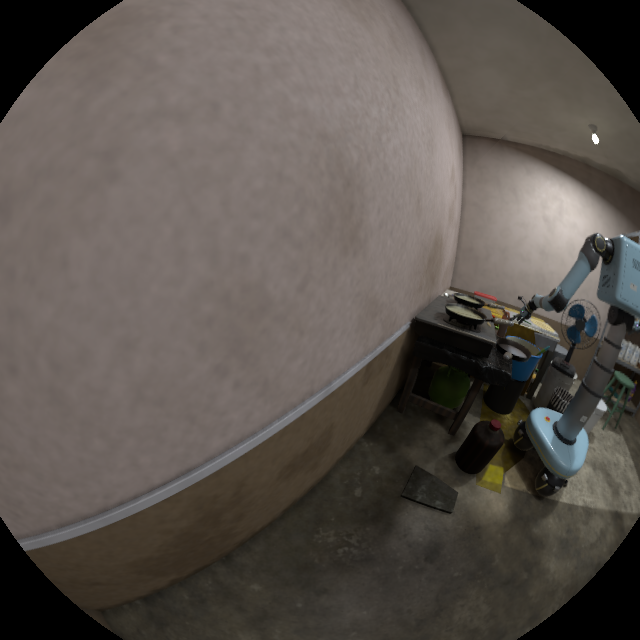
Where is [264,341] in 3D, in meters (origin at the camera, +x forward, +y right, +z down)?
(0.355, -0.089, 0.035)

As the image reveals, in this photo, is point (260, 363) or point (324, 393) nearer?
point (260, 363)

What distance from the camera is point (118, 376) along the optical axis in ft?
0.590

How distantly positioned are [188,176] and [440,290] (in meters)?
1.915

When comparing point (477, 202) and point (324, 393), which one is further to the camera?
point (477, 202)

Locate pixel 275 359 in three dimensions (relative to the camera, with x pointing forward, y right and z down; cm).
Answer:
(38.8, -7.8, 6.9)

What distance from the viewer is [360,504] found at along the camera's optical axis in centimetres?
69.7

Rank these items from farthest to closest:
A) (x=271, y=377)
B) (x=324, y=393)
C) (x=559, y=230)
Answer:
(x=559, y=230) > (x=324, y=393) > (x=271, y=377)

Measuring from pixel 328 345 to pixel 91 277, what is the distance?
1.507 ft

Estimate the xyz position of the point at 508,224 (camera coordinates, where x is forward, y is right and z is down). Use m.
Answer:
(1.670, 2.015, -1.021)

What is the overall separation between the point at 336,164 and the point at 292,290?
25.5 cm

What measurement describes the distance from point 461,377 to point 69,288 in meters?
1.572

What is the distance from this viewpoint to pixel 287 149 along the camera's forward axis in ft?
0.876

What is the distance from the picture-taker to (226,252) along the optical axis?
258 mm

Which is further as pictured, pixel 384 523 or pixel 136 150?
pixel 384 523

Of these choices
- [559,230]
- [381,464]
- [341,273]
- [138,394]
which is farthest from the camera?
[559,230]

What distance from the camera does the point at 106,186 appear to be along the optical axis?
0.119m

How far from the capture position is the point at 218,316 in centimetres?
27.6

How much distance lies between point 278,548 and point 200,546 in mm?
313

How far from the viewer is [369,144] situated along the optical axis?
0.410 m

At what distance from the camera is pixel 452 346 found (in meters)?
1.003

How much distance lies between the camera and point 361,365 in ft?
2.237

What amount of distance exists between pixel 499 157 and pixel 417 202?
2.186 m
